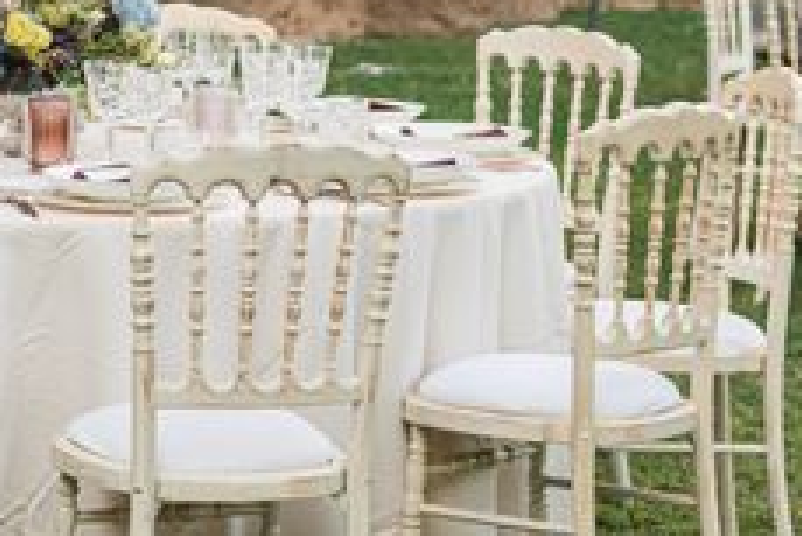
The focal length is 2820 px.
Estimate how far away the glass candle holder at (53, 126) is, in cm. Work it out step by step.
Edge pixels: (49, 90), (49, 169)
True size ≈ 14.6 cm
Size in pixels = 169 - 90 = 79 px
Depth = focal length * true size / size in pixels = 2820 * 14.6 / 79 = 521.2 cm
